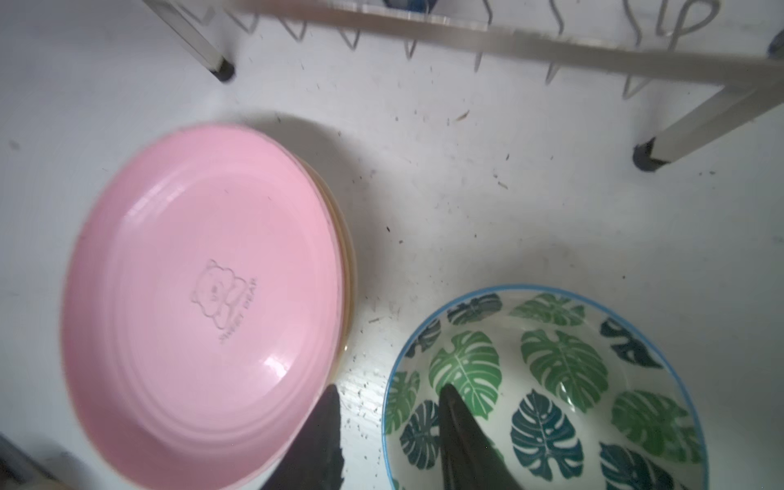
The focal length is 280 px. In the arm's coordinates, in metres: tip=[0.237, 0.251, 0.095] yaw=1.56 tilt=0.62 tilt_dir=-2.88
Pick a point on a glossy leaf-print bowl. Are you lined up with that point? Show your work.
Glossy leaf-print bowl: pixel (564, 360)
Spot straight below the gripper: (400, 369)
Error right in the picture: about 0.081 m
Error up in the picture: about -0.002 m
Picture right, in the arm's axes = (cos(yaw), sin(yaw)) = (cos(1.56), sin(1.56)) = (0.011, 1.000)
Picture up, in the arm's axes = (-sin(yaw), cos(yaw)) = (-1.000, 0.011)
Move = error right * picture right + error up * picture up = 0.081 * (0.011, 1.000) + (-0.002) * (-1.000, 0.011) = (0.003, 0.081) m
New position = tip + move = (0.237, 0.251) + (0.003, 0.081) = (0.240, 0.332) m
Length of the move = sqrt(0.003^2 + 0.081^2) = 0.081 m
Lined up (within 0.02 m)? 0.081 >= 0.02, so no
